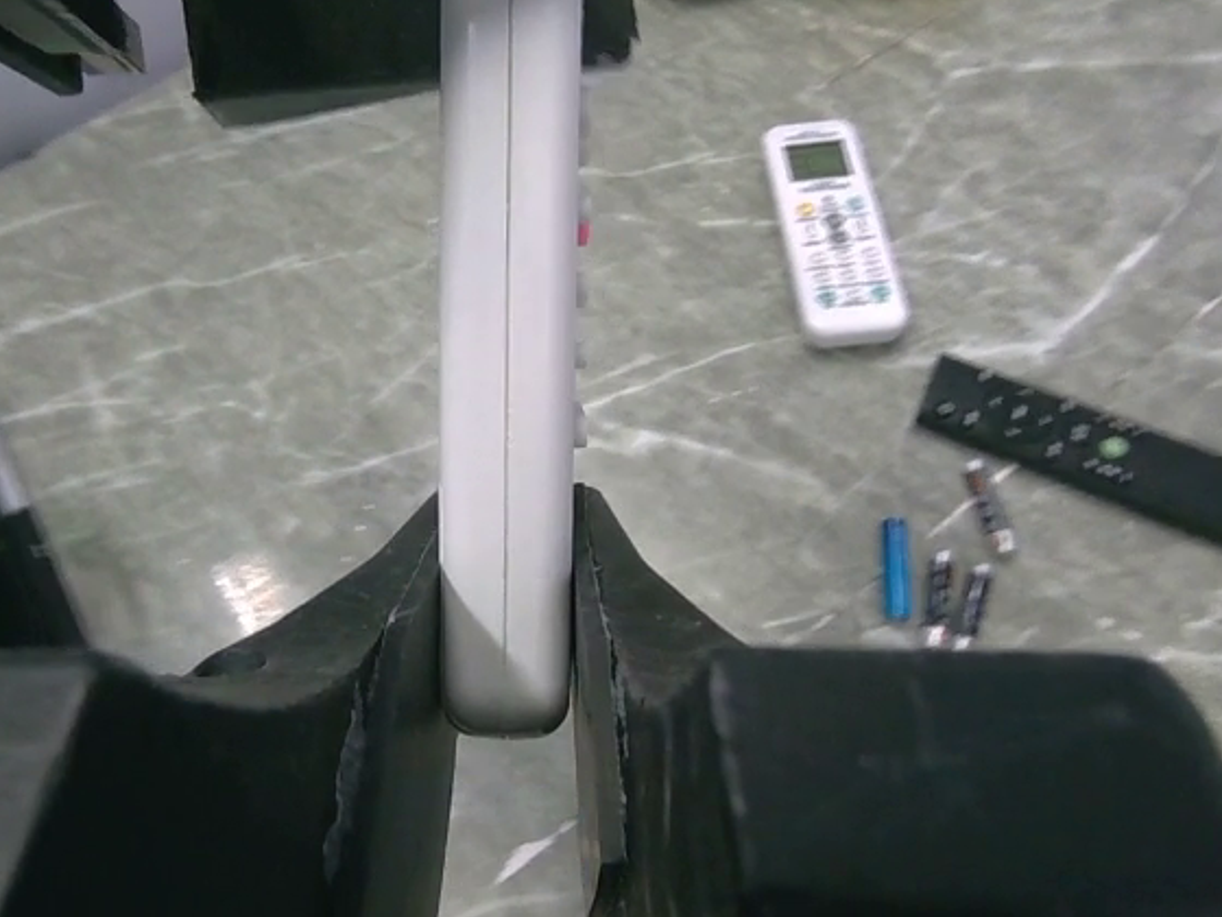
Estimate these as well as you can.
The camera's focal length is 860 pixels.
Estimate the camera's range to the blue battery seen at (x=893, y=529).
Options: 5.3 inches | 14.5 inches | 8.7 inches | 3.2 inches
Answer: 14.5 inches
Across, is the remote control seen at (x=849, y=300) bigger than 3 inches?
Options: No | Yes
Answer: No
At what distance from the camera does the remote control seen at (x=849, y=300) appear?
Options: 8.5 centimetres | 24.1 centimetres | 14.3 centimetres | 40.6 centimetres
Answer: 40.6 centimetres
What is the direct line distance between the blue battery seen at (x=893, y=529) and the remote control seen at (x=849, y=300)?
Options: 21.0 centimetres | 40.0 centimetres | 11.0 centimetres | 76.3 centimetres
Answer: 11.0 centimetres
